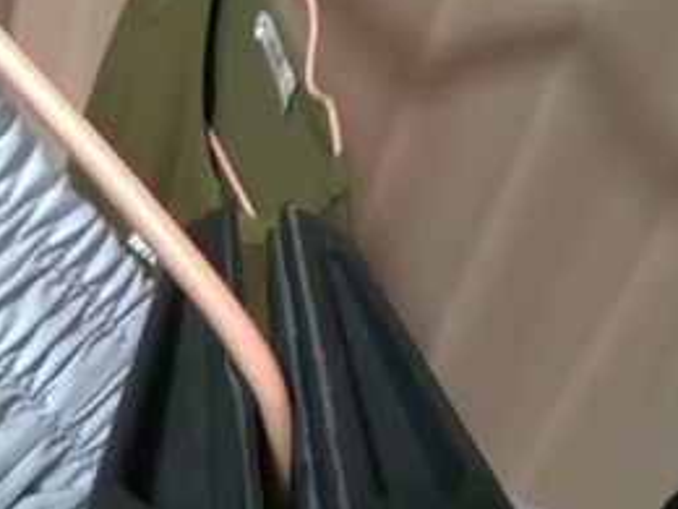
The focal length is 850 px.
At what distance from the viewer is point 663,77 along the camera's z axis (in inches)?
22.93

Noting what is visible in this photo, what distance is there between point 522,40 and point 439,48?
2.15 inches

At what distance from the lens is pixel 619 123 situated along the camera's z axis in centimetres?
60.5

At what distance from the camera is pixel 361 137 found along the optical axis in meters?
0.657

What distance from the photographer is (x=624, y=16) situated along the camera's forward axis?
1.899 ft

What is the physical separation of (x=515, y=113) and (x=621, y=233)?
0.368 feet

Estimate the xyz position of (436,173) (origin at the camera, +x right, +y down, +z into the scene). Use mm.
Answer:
(70, -60, 654)

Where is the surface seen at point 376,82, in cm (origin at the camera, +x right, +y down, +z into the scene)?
(2.5, -12.5, 63.2)

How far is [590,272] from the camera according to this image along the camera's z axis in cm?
65.1

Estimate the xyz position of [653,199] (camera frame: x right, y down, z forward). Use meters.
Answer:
(0.208, -0.037, 0.615)

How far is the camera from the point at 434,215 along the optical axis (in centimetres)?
67.0

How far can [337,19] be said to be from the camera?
2.031 ft

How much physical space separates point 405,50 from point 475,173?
4.12 inches

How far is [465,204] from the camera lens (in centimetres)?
66.2

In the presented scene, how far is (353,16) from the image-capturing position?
2.020 ft
